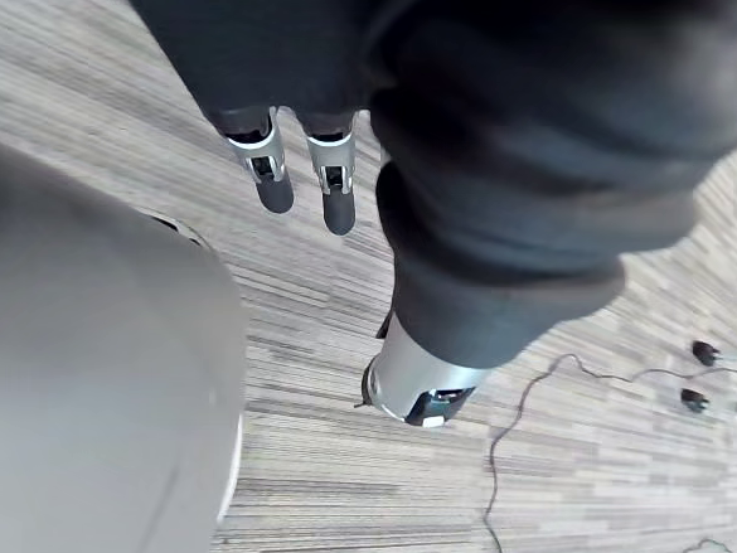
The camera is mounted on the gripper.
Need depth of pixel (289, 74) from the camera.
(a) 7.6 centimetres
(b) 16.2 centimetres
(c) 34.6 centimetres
a
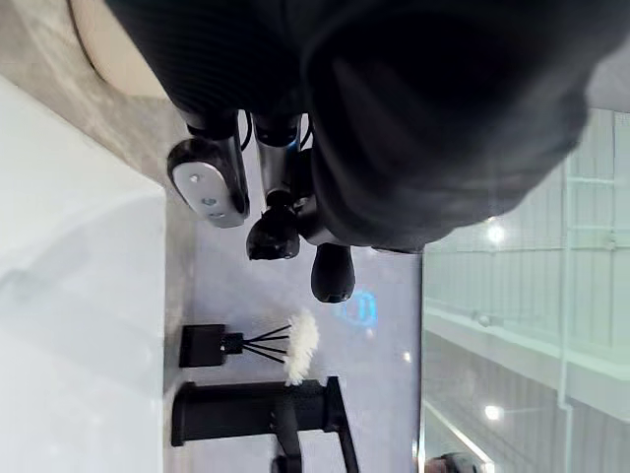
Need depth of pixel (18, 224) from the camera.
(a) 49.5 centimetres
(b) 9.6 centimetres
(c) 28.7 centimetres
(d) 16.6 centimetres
d
